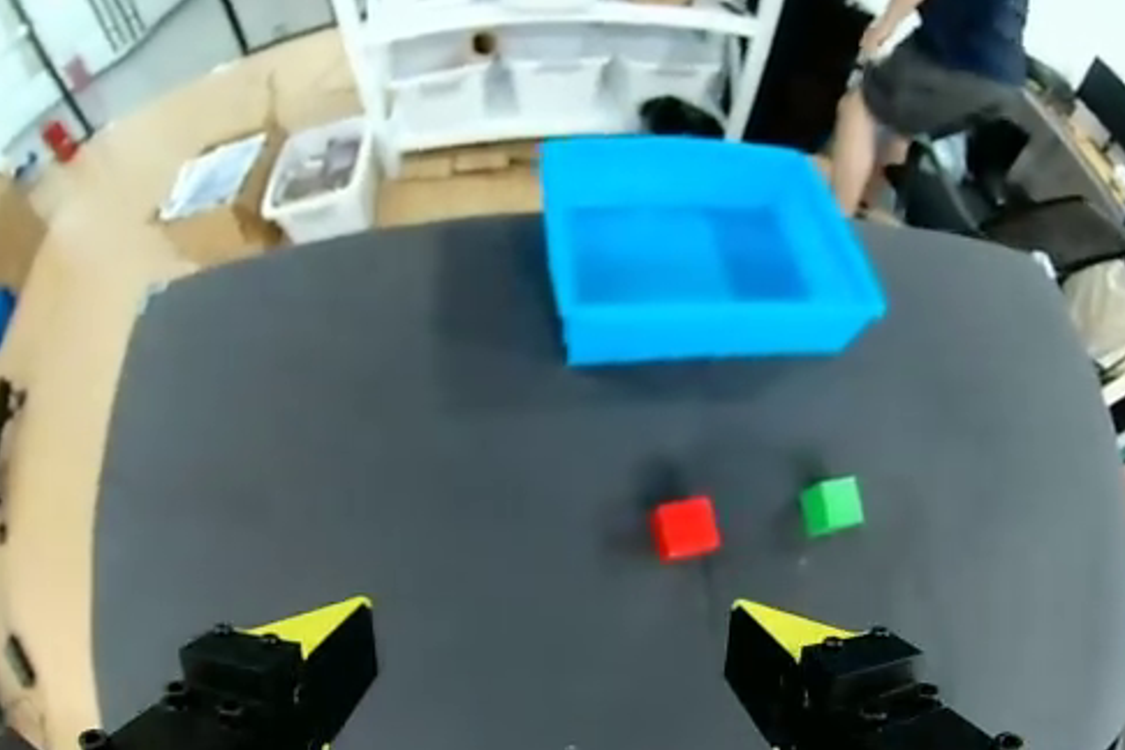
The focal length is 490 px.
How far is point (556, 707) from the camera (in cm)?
25.3
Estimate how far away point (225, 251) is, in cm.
117.7
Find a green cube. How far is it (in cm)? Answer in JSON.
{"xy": [832, 505], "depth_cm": 26.9}
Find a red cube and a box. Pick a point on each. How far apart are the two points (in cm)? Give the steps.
Red cube: pixel (688, 528), depth ≈ 26.4 cm
Box: pixel (704, 276), depth ≈ 36.0 cm
Gap in the image plane ≈ 18.2 cm
Depth gap = 36.0 − 26.4 = 9.6 cm
Total distance = √(gap in the image plane² + depth gap²) = √(18.2² + 9.6²) = 20.6 cm
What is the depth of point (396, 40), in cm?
107.5
